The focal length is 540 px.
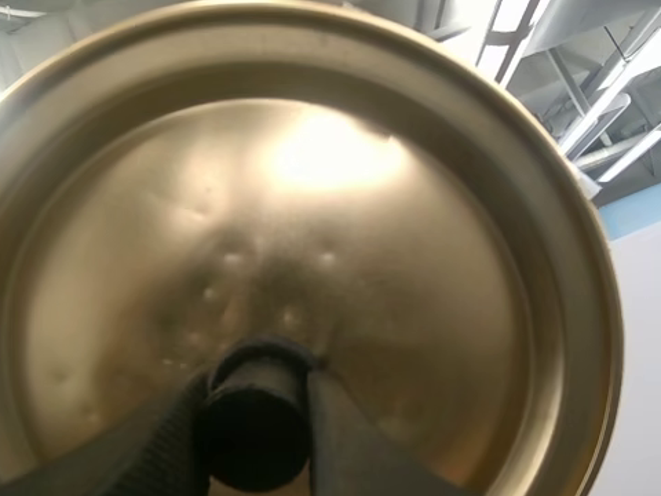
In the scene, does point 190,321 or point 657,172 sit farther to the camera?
point 657,172

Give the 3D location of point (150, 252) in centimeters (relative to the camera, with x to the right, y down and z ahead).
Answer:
(-4.9, 0.1, 14.5)

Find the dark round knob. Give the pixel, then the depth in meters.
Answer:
[254, 420], 0.109 meters

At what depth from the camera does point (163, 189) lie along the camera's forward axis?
0.145 m

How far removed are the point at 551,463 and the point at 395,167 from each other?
0.091 meters

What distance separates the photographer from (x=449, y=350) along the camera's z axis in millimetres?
147

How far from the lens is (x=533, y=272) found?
14.7 centimetres

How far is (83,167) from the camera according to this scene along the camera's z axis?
0.144 m

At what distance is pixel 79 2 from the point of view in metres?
2.026

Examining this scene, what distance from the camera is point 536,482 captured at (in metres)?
0.144

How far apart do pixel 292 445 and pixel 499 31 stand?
2296 mm

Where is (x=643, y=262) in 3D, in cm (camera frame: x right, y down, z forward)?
(32.3, 1.5, 55.8)

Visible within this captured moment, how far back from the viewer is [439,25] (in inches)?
86.53

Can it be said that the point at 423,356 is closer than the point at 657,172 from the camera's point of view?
Yes

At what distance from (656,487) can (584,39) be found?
359.4 centimetres

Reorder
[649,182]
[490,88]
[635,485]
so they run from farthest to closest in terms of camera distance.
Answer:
[649,182] > [635,485] > [490,88]

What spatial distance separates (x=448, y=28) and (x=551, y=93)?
6.569 ft

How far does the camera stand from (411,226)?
0.146 metres
